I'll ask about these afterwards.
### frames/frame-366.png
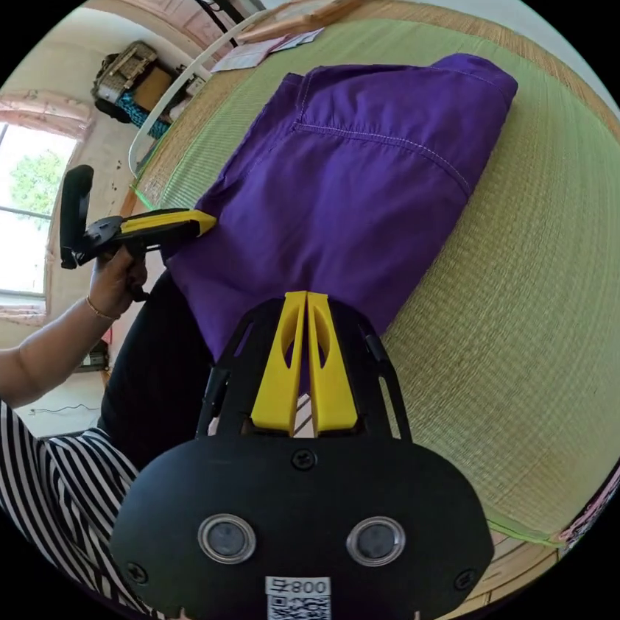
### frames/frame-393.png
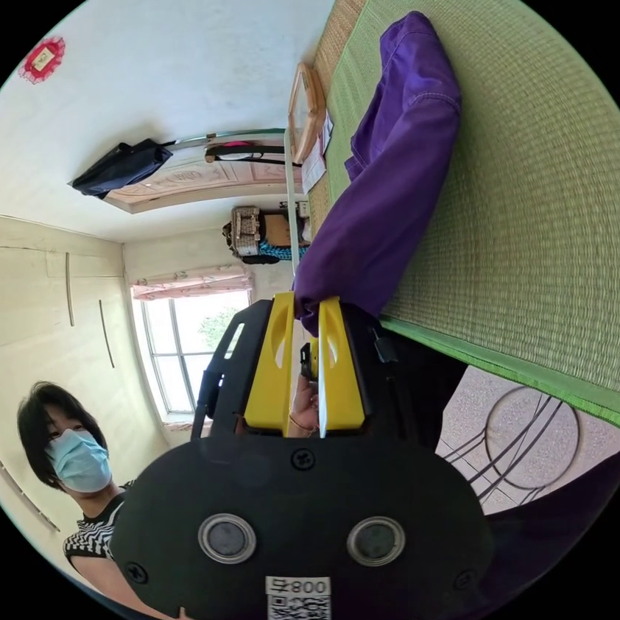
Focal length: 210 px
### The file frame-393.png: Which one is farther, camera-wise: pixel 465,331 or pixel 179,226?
pixel 179,226

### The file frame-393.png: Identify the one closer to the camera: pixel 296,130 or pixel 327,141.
pixel 327,141

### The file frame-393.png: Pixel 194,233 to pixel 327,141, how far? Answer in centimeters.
338.7 cm

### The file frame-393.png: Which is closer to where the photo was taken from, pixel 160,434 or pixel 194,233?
pixel 194,233

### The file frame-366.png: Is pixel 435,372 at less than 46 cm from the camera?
yes

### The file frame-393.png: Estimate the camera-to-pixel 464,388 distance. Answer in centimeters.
88.3 cm

